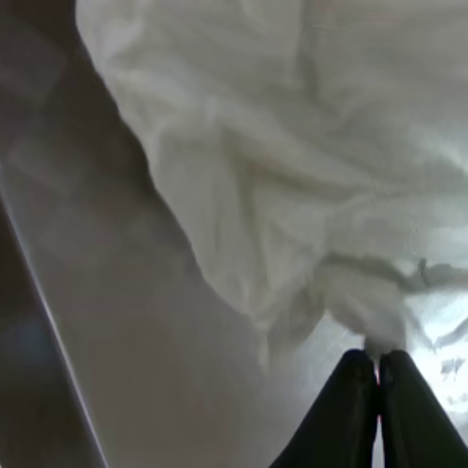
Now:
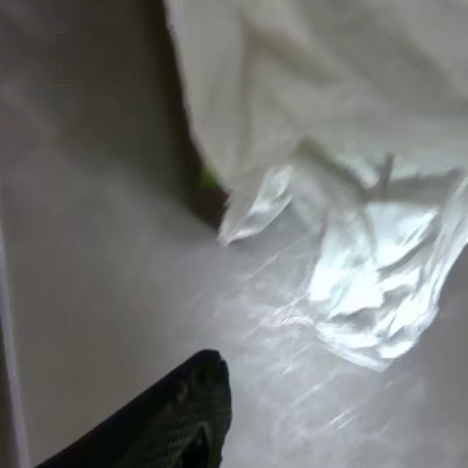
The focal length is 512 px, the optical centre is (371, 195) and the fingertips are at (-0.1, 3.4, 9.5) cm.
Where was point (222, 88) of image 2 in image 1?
[225, 227]
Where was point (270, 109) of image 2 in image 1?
[279, 239]
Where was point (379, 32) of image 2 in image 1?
[374, 129]
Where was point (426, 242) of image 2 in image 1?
out of view
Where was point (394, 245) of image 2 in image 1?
[442, 325]
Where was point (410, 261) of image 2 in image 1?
[462, 334]
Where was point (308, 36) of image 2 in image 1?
[300, 155]
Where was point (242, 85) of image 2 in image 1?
[246, 218]
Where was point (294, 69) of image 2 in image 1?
[297, 188]
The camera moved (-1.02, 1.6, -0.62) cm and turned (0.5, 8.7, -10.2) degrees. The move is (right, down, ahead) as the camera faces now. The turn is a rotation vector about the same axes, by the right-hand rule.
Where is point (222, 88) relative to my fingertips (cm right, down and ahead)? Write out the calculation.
Same point in image 1: (225, 227)
Lens distortion: small
With the camera's turn undone = (225, 227) rotated by (-0.5, -8.7, 10.2) degrees = (133, 198)
Disparity in y = 198 - 88 = 110 px
Pixels from centre = 198 - 195 = 3 px
Depth = (focal length · move down - pixels from centre · move ahead) / disparity = (512 · 1.6 - 3 · (-0.62)) / 110 = (819.2 - (-1.86)) / 110 = 821.06 / 110 = 7.5 cm
Right of the camera = (x - centre x) · depth / focal length = (222 - 371) · 7.5 / 512 = -2.2 cm
Down from the camera = (y - centre y) · depth / focal length = (88 - 195) · 7.5 / 512 = -1.6 cm
Offset = (right, down, depth) - fingertips = (-2.2, -1.6, 7.5) - (-0.1, 3.4, 9.5) = (-2.1, -5.0, -2.0) cm
Would closing now pinch that exact spot? no
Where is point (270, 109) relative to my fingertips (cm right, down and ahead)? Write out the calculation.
Same point in image 1: (279, 239)
Lens distortion: small
With the camera's turn undone = (279, 239) rotated by (-0.5, -8.7, 10.2) degrees = (189, 221)
Disparity in y = 221 - 109 = 112 px
Pixels from centre = 221 - 195 = 26 px
Depth = (focal length · move down - pixels from centre · move ahead) / disparity = (512 · 1.6 - 26 · (-0.62)) / 112 = (819.2 - (-16.12)) / 112 = 835.32 / 112 = 7.5 cm
Right of the camera = (x - centre x) · depth / focal length = (270 - 371) · 7.5 / 512 = -1.5 cm
Down from the camera = (y - centre y) · depth / focal length = (109 - 195) · 7.5 / 512 = -1.3 cm
Offset = (right, down, depth) - fingertips = (-1.5, -1.3, 7.5) - (-0.1, 3.4, 9.5) = (-1.4, -4.7, -2.0) cm
Would closing now pinch that exact spot? no
